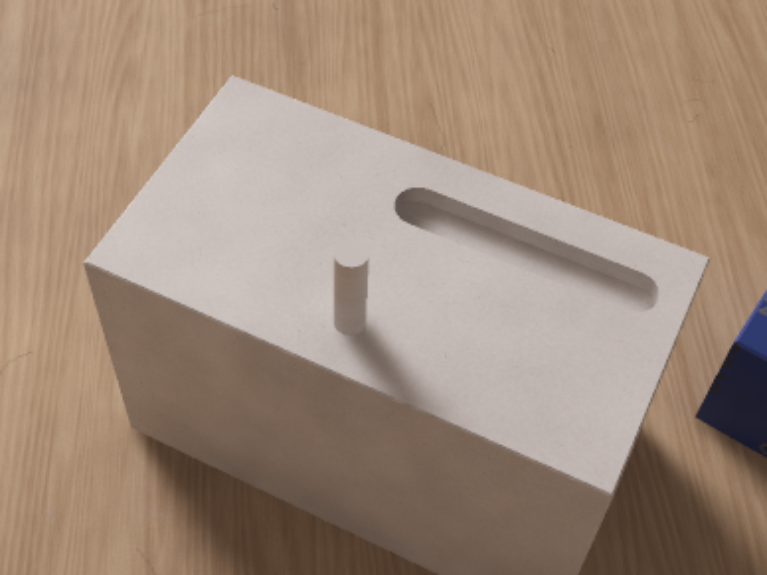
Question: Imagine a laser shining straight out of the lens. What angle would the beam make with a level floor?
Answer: 55°.

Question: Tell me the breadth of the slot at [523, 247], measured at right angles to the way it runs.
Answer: 1.2 centimeters.

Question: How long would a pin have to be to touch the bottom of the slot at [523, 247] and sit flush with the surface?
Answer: 0.5 centimeters.

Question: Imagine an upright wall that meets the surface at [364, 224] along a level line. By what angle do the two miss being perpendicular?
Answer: 0°.

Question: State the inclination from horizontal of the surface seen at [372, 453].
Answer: 90°.

